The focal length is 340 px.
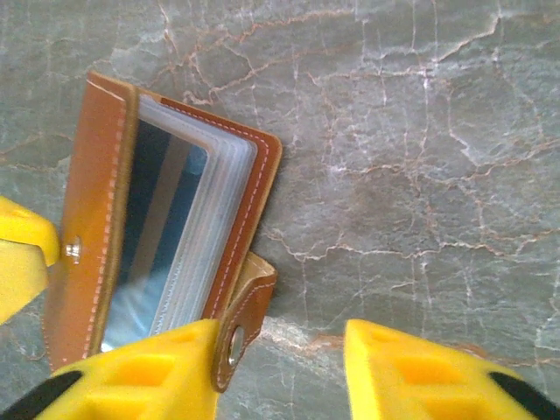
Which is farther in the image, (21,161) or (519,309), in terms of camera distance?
(21,161)

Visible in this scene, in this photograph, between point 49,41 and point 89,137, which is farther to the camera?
point 49,41

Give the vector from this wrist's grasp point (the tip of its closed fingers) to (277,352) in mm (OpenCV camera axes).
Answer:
(-2, 17, 29)

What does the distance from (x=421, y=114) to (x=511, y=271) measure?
5.2cm

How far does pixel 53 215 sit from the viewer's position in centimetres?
16.6

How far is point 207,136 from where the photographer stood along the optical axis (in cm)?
10.9

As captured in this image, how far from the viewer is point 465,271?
100 mm

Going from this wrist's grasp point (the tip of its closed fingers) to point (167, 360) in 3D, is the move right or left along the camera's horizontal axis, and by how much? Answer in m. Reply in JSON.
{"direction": "left", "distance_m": 0.024}

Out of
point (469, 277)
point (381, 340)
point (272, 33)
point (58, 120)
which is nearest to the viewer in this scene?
point (381, 340)

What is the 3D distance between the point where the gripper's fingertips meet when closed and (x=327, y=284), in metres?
0.028

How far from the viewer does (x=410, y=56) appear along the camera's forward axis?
104 millimetres

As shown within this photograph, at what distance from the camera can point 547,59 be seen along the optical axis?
0.091 metres

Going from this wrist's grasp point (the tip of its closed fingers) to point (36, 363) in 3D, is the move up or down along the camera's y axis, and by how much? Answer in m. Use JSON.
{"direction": "down", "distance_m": 0.045}

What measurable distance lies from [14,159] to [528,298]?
23.0cm

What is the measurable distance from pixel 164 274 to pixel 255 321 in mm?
35

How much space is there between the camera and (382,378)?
0.205 ft

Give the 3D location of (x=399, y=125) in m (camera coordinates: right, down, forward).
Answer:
(0.036, -0.025, 0.105)

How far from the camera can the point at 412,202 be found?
104mm

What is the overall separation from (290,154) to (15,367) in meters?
0.188

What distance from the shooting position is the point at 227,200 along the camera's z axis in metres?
0.112

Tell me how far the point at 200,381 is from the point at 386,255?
0.214 feet

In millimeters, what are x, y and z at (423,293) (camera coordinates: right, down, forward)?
(43, 26, 104)

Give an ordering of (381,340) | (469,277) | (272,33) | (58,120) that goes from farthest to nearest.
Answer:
1. (58,120)
2. (272,33)
3. (469,277)
4. (381,340)

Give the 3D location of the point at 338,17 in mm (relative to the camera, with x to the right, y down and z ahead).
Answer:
(18, -63, 112)

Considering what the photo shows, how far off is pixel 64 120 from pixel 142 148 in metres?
0.073

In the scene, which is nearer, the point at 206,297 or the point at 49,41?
the point at 206,297

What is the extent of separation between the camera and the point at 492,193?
96 millimetres
